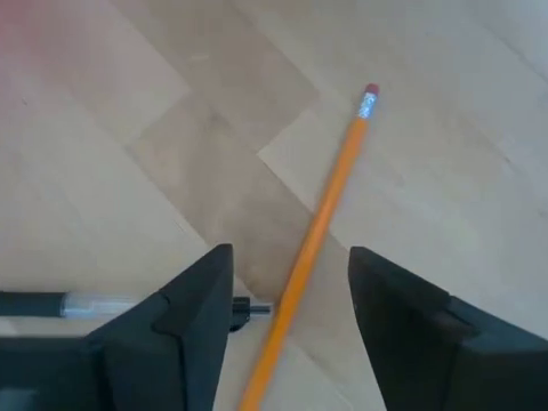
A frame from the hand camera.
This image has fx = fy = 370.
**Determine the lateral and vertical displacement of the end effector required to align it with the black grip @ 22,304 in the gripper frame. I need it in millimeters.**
117 millimeters left, then 45 millimeters down

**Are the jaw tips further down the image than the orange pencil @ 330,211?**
yes

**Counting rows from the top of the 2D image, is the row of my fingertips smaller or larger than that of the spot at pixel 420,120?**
larger

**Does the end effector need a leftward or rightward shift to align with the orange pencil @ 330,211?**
right

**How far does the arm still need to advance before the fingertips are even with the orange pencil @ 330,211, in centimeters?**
7 centimeters

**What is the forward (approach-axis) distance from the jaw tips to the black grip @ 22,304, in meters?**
0.04 meters

